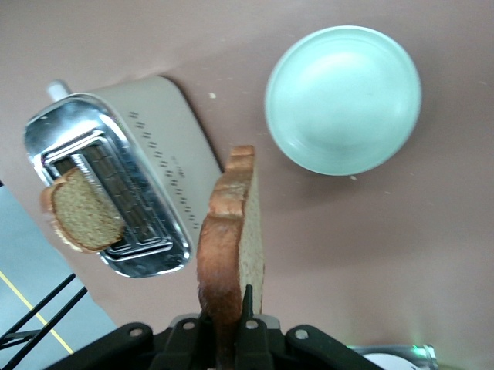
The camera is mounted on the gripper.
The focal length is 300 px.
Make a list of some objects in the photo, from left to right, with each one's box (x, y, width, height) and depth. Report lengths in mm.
- silver toaster: [25, 76, 196, 202]; 340 mm
- mint green plate: [265, 26, 156, 149]; 411 mm

